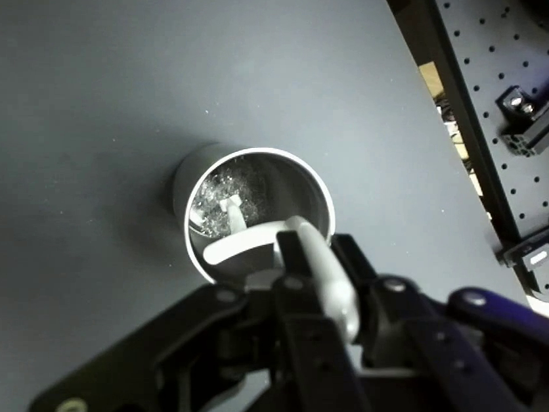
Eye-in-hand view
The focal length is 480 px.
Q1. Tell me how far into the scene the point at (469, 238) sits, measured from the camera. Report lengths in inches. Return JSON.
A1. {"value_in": 21.8}

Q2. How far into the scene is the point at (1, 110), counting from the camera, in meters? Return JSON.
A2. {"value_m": 0.436}

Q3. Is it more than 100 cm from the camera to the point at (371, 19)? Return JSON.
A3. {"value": false}

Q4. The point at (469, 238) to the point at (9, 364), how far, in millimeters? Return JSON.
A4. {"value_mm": 506}

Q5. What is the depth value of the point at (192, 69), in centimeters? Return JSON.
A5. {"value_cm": 46.8}

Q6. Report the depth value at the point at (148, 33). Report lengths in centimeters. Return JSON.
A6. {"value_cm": 45.5}

